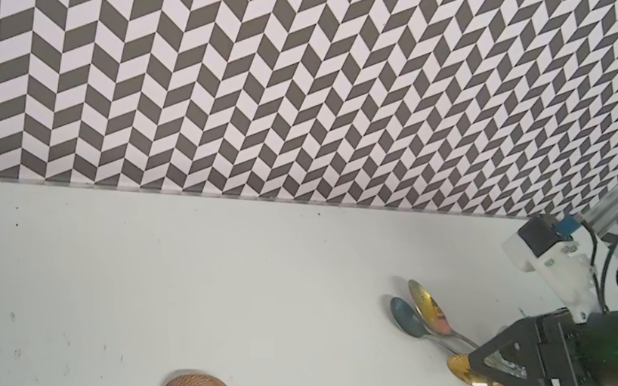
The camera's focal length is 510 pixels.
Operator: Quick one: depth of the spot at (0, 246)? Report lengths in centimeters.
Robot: approx. 41.7 cm
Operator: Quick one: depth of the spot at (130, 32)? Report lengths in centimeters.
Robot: approx. 41.8 cm
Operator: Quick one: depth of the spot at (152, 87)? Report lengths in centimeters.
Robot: approx. 46.4 cm
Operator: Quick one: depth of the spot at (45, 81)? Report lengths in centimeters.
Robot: approx. 41.6 cm
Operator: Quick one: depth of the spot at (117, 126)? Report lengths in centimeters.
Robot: approx. 47.8 cm
